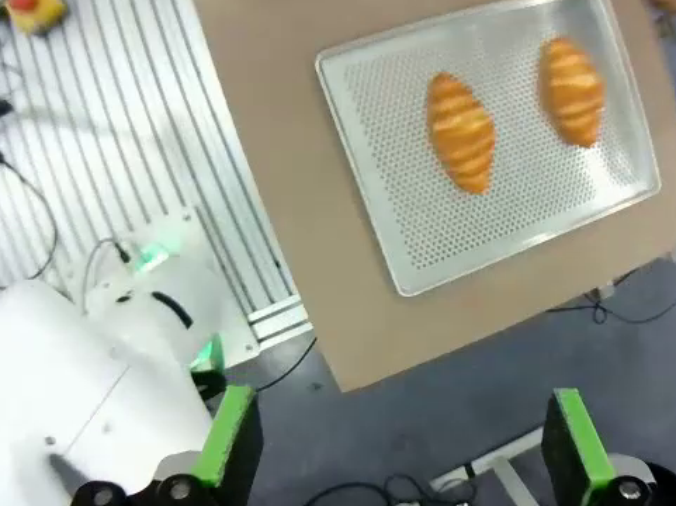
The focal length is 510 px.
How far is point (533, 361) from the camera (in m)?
1.70
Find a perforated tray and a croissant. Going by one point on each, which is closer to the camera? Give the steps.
Perforated tray: pixel (440, 232), depth ≈ 61.9 cm
Croissant: pixel (463, 134), depth ≈ 56.0 cm
Compare the depths: 56.0 < 61.9
Closer: croissant
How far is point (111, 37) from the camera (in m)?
0.61
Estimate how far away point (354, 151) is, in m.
0.58
